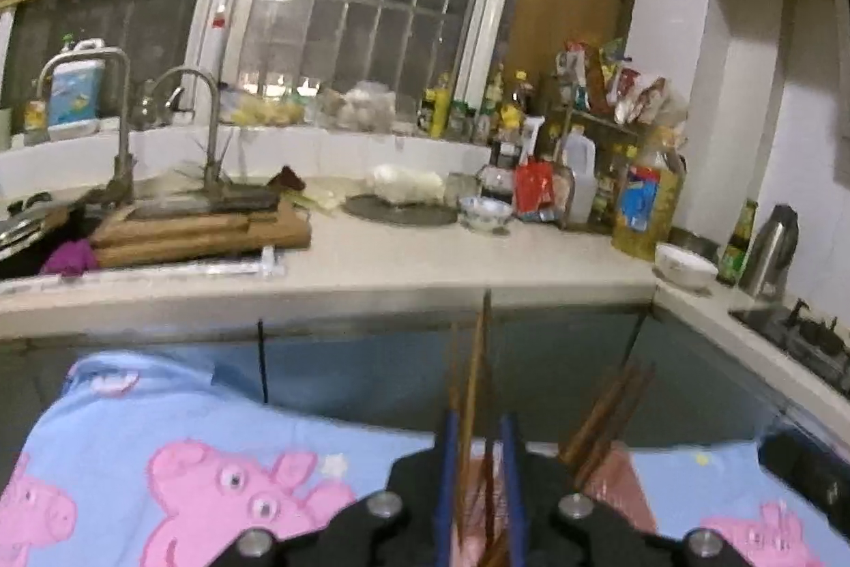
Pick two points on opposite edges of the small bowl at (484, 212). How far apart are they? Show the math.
Actual size ≈ 10.5 cm
Edge pixels: (459, 210), (510, 220)
Size in the image = sqrt((510 - 459)^2 + (220 - 210)^2) = 52 px
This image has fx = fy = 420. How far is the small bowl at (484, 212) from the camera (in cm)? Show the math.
Depth = focal length * actual size / size in the image = 420 * 10.5 / 52 = 84.8 cm
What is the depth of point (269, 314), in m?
0.475
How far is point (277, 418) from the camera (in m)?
0.423
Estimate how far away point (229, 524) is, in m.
0.292
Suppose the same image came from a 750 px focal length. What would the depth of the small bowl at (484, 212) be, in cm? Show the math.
Depth = focal length * actual size / size in the image = 750 * 10.5 / 52 = 151.4 cm
